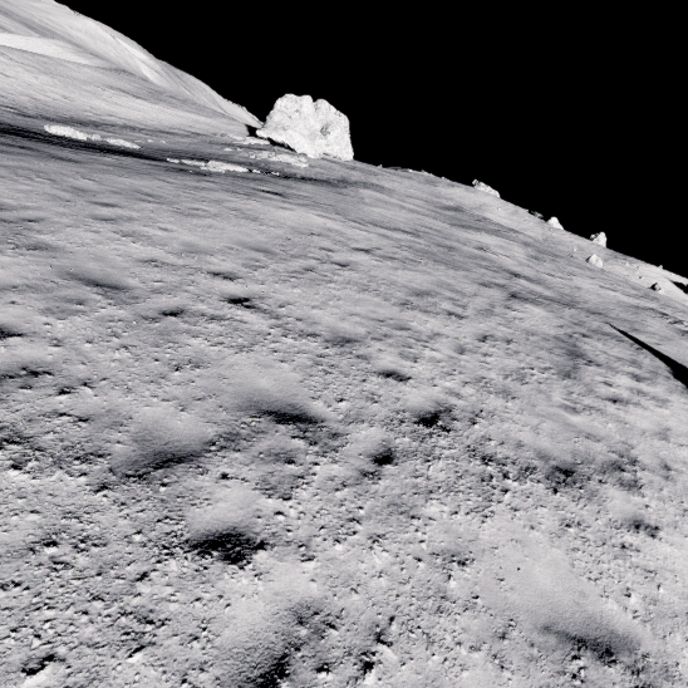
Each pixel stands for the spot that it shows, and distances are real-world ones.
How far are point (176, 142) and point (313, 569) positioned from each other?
34887mm

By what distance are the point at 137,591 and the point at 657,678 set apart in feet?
16.4

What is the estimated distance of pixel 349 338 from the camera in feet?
25.6

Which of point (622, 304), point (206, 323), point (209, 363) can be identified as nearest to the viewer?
point (209, 363)

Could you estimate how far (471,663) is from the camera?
3.73m

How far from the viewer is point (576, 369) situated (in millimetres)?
10358

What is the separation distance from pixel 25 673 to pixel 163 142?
33651 millimetres

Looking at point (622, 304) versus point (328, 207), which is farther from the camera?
point (622, 304)

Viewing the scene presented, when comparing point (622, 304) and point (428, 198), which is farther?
point (428, 198)

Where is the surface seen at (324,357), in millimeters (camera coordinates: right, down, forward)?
(-351, 209, 6967)

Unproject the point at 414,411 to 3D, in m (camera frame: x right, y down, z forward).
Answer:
(1.12, 1.06, 6.56)

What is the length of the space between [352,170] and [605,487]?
40.6m

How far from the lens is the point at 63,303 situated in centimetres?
587

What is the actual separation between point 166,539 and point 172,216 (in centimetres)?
878

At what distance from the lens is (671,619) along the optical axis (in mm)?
4935

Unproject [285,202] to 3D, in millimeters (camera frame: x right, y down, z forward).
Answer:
(-2229, -5368, 14827)

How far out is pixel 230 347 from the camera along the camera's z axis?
6347mm

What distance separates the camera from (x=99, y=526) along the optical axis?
3504 mm

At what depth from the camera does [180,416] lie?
4.83 m

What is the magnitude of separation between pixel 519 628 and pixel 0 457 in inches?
206

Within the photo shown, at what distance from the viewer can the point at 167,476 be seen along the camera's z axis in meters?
4.12

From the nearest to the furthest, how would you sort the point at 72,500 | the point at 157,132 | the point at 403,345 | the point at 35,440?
the point at 72,500 → the point at 35,440 → the point at 403,345 → the point at 157,132

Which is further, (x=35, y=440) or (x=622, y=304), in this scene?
(x=622, y=304)
